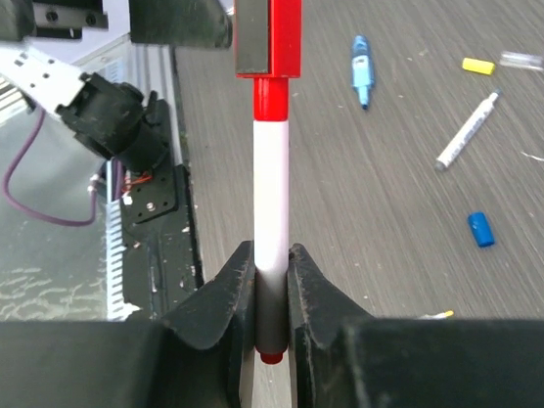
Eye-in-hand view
How far does the white pen at (x=271, y=204) lie from the point of view of this shot (cm)?
Answer:
10.8 centimetres.
Tell me the distance from the camera to the yellow cap at (x=477, y=66). (Unit: cm)
Answer:
46.5 centimetres.
I wonder if the red cap at (x=268, y=23) is further away from the camera than the spot at pixel (x=235, y=117). Return a boolean.
Answer:
False
What is the distance between the camera and the spot at pixel (x=236, y=152) (cm)?
Answer:
56.1 centimetres.
